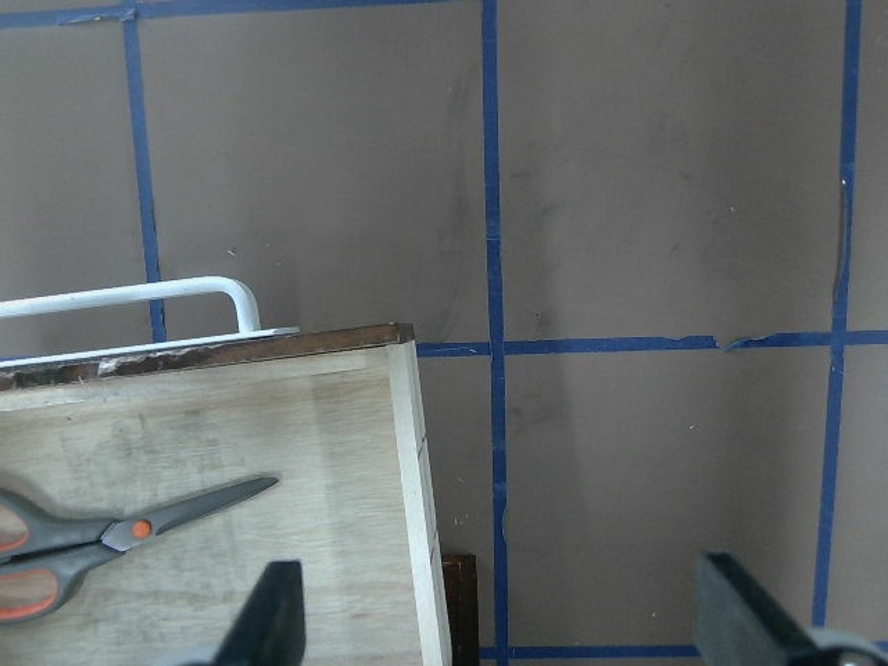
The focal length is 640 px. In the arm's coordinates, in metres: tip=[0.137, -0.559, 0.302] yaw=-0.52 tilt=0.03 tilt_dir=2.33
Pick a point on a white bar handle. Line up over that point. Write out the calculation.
White bar handle: at (192, 285)
Where the gripper would land: (481, 375)
Error right in the picture ≈ -0.143 m
Error up in the picture ≈ 0.071 m
Picture right, in the arm's axes = (cos(yaw), sin(yaw)) = (cos(-0.52), sin(-0.52)) = (0.868, -0.497)
Picture up, in the arm's axes = (-sin(yaw), cos(yaw)) = (0.497, 0.868)
Move = error right · picture right + error up · picture up = -0.143 · (0.868, -0.497) + 0.071 · (0.497, 0.868) = (-0.089, 0.133) m
Goal = tip + move = (0.137, -0.559) + (-0.089, 0.133) = (0.048, -0.426) m
Distance to move = √((-0.089)² + 0.133²) = 0.160 m
Lined up already (within 0.02 m)? 0.160 ≥ 0.02, so no
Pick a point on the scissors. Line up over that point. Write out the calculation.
Scissors: at (47, 551)
Where the gripper would land: (481, 375)
Error right in the picture ≈ -0.245 m
Error up in the picture ≈ -0.076 m
Picture right, in the arm's axes = (cos(yaw), sin(yaw)) = (cos(-0.52), sin(-0.52)) = (0.868, -0.497)
Picture up, in the arm's axes = (-sin(yaw), cos(yaw)) = (0.497, 0.868)
Move = error right · picture right + error up · picture up = -0.245 · (0.868, -0.497) + (-0.076) · (0.497, 0.868) = (-0.250, 0.056) m
Goal = tip + move = (0.137, -0.559) + (-0.250, 0.056) = (-0.113, -0.503) m
Distance to move = √((-0.250)² + 0.056²) = 0.256 m
Lined up already (within 0.02 m)? 0.256 ≥ 0.02, so no
